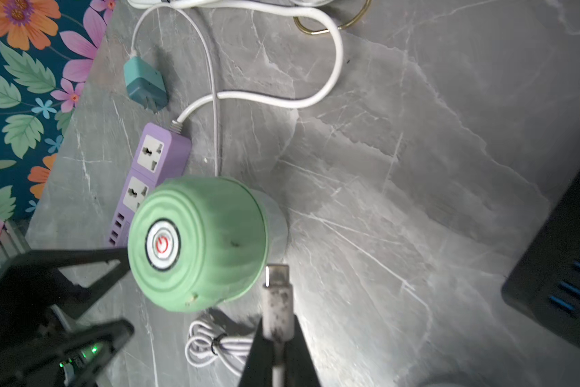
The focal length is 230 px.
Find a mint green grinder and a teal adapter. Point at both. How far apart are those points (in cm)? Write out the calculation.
Mint green grinder: at (201, 242), depth ≈ 12.9 cm
Teal adapter: at (143, 81), depth ≈ 27.4 cm
Difference across the image ≈ 19.0 cm
Depth difference = 27.4 - 12.9 = 14.5 cm
Straight-line distance = √(difference across the image² + depth difference²) = √(19.0² + 14.5²) = 23.9 cm
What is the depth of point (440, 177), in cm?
17.9
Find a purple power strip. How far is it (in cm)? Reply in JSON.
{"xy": [164, 148], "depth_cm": 25.9}
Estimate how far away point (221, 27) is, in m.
0.28
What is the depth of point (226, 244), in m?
0.13
